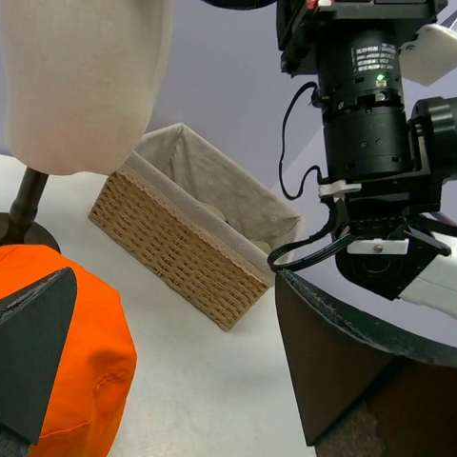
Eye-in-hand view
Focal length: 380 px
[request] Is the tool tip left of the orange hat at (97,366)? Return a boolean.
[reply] false
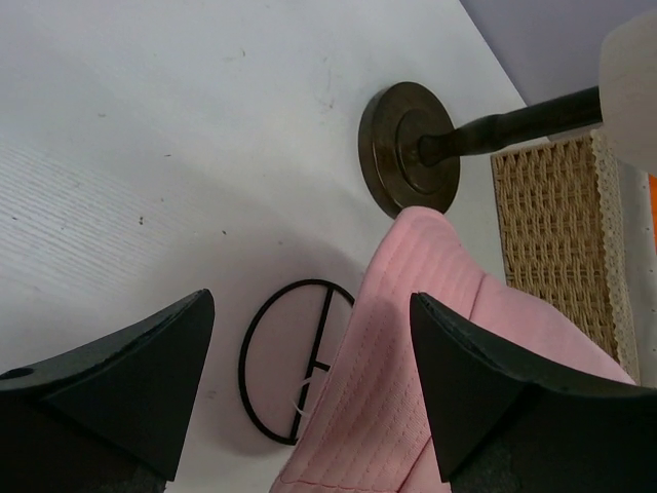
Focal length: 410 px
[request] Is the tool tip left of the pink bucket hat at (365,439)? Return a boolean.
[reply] true
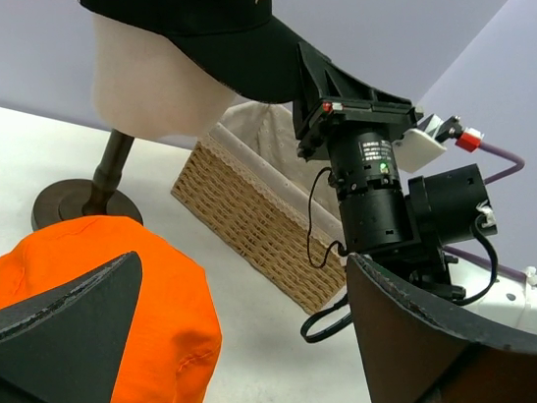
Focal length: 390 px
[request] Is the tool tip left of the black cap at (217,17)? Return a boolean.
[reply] false
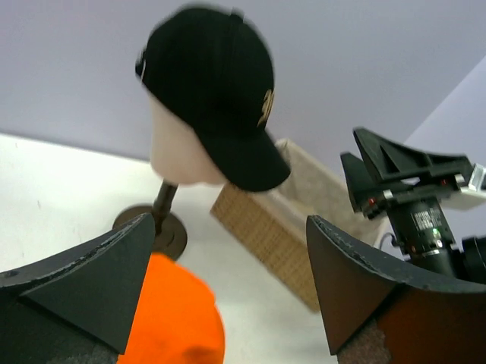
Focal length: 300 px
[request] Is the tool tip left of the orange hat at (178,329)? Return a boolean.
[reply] false
